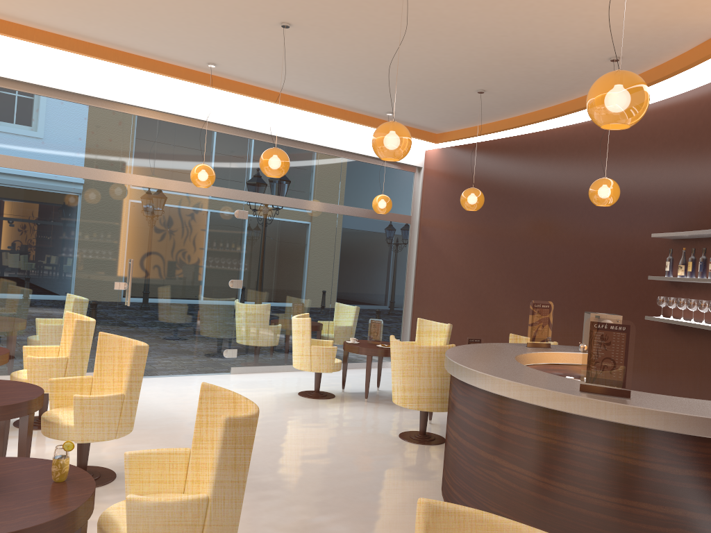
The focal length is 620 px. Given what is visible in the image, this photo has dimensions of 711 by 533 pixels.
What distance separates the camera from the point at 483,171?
9588mm

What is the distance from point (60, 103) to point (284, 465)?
5.17 meters

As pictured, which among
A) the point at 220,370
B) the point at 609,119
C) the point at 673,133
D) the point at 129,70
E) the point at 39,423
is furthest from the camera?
the point at 220,370

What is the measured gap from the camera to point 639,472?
10.2 feet

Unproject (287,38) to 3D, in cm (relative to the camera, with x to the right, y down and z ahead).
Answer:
(-71, -238, 641)

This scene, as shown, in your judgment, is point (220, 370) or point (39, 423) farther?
point (220, 370)

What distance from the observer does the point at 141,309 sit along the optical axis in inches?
317

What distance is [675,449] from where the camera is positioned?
3057 millimetres

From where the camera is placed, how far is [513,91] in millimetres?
7633

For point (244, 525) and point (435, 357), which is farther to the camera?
point (435, 357)

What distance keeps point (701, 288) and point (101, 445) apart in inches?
227

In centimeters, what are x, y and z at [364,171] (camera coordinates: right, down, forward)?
(14, -155, 1008)

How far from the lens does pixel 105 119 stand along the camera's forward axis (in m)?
7.68

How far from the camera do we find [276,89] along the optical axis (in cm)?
838

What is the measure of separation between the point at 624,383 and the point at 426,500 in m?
1.95

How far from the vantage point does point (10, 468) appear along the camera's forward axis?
2.72 metres

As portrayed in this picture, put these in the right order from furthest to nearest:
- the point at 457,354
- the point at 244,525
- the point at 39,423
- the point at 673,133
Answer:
the point at 673,133, the point at 39,423, the point at 457,354, the point at 244,525

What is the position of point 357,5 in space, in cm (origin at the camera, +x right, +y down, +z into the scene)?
(2, -232, 547)

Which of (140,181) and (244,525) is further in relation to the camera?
(140,181)

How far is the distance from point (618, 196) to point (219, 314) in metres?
5.40

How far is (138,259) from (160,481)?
5334 millimetres

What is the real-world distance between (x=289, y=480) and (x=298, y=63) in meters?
4.71

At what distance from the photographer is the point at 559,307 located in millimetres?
8148
